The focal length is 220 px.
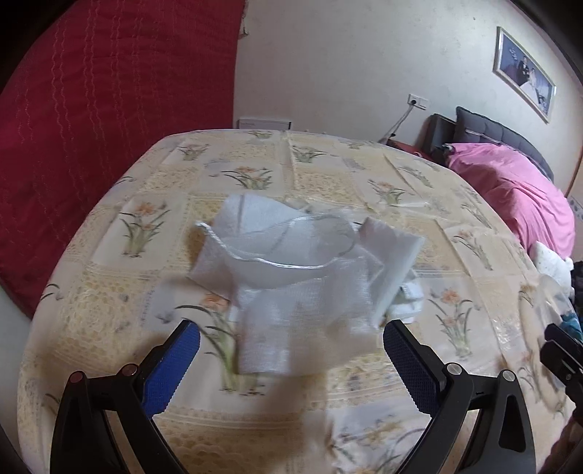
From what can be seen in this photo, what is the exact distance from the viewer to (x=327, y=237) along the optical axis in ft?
0.510

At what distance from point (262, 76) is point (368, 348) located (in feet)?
5.746

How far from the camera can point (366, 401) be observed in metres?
0.115

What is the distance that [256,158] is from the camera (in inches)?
12.20

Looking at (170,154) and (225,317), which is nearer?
(225,317)

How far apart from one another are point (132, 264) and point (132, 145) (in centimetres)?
53.5

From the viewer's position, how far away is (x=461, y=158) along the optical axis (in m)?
1.088

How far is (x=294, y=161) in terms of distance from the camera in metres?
0.315

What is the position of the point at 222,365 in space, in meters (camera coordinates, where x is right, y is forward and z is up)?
(-0.043, 0.121, -0.066)

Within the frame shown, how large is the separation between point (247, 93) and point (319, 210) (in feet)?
5.310

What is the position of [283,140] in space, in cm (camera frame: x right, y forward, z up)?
(-1.8, 37.3, 21.3)

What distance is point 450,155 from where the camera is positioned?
1.173m

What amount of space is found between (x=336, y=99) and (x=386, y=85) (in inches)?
16.26

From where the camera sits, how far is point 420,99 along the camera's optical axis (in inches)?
47.18

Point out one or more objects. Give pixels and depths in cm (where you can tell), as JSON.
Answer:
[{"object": "floral patterned tablecloth", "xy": [146, 234], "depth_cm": 18.4}, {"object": "clear shallow glass bowl", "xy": [281, 251]}]

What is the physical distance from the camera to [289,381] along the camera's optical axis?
4.74 inches

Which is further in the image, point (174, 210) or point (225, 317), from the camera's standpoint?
point (174, 210)

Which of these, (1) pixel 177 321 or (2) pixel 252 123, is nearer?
(1) pixel 177 321
